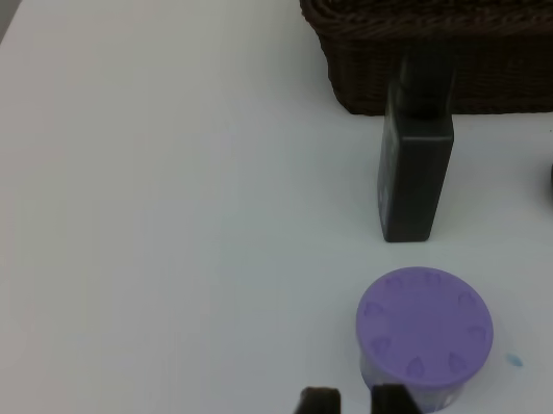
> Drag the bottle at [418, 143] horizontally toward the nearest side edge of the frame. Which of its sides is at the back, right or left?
Left.
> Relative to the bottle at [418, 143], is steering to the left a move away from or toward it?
Away from.
